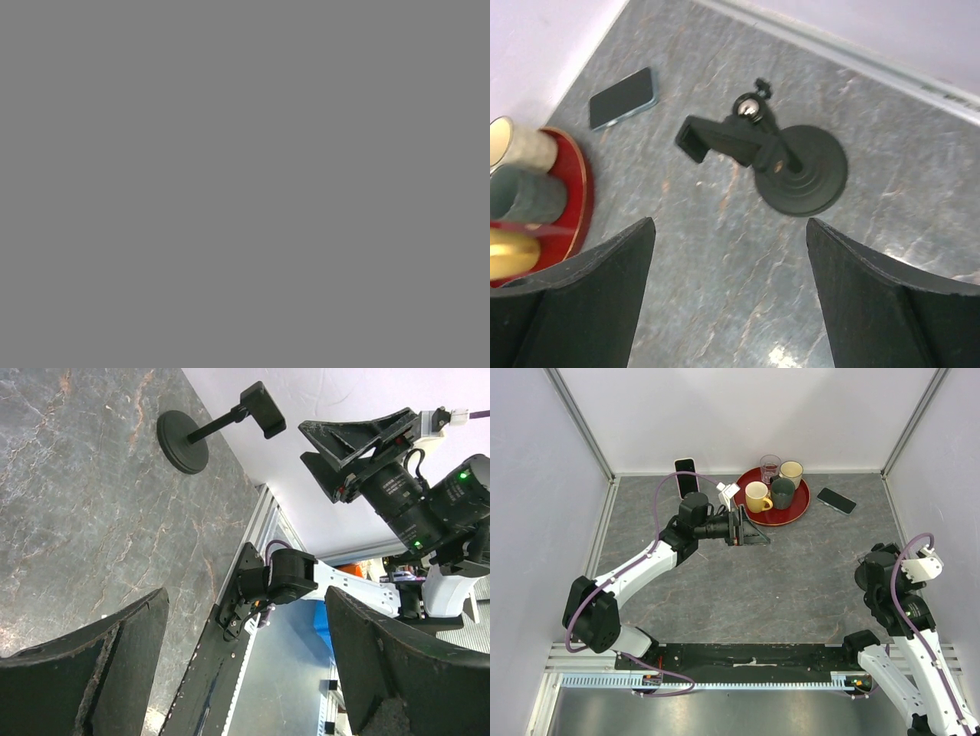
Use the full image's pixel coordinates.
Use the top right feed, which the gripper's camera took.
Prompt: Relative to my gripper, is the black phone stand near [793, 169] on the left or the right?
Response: right

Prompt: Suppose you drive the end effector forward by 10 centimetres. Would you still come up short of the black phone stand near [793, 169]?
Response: Yes

